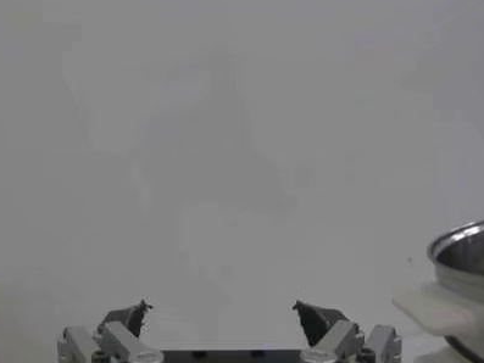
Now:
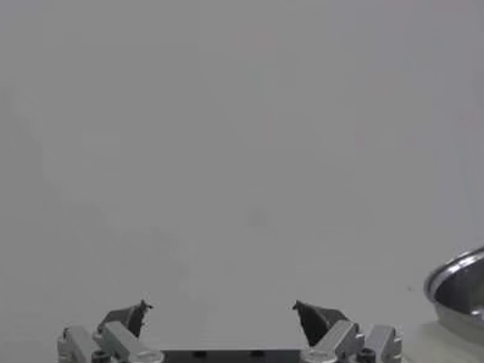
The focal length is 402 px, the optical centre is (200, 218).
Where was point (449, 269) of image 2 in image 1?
[453, 237]
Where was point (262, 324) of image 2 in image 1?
[265, 284]
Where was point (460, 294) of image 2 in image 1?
[461, 261]
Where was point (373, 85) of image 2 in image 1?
[395, 56]
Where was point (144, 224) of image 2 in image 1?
[158, 180]
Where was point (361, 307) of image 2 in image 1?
[362, 274]
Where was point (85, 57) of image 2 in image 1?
[109, 8]
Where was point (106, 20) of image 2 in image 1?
out of view
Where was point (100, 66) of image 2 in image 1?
[124, 18]
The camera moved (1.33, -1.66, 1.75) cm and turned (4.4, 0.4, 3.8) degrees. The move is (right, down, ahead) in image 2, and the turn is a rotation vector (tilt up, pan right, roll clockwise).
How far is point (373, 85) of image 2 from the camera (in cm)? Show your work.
Same point in image 1: (395, 56)
Lens distortion: small
Corrected for the turn = (395, 56) rotated by (-4.4, -0.4, -3.8) degrees = (376, 79)
Parallax in y = 79 − 85 = -6 px, too small to triangulate
Depth ≈ 65.0 cm
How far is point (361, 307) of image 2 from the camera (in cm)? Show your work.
Same point in image 1: (362, 274)
Lens distortion: small
Corrected for the turn = (362, 274) rotated by (-4.4, -0.4, -3.8) degrees = (365, 295)
Parallax in y = 295 − 307 = -12 px
Pixels from centre = 295 − 218 = 77 px
Depth = (focal length × move down − pixels from centre × move ahead) ÷ parallax = (402 × (-1.66) − 77 × 1.75) ÷ (-12) = (-667.32 − 134.75) ÷ (-12) = -802.07 ÷ (-12) = 66.8 cm
